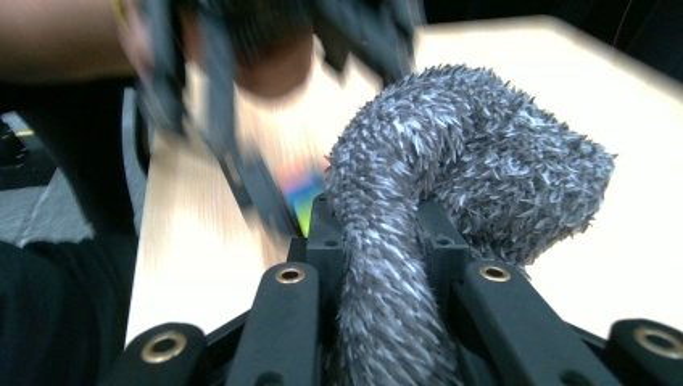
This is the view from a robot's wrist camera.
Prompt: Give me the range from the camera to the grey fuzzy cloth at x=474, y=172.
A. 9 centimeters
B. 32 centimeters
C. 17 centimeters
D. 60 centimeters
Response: A.

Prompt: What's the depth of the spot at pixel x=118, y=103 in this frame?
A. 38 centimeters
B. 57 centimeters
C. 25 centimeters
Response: A.

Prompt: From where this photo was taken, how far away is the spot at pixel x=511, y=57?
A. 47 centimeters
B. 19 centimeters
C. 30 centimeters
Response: A.

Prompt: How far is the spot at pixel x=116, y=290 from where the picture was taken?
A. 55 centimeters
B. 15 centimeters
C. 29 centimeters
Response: C.

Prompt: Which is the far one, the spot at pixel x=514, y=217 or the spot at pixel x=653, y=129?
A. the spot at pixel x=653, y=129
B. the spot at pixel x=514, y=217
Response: A.

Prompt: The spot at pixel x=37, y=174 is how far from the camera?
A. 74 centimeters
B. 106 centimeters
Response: B.

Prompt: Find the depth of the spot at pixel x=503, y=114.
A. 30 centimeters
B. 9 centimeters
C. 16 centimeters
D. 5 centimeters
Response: B.

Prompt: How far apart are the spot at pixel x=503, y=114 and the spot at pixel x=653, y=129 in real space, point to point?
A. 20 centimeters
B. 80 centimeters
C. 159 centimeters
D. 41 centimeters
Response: D.

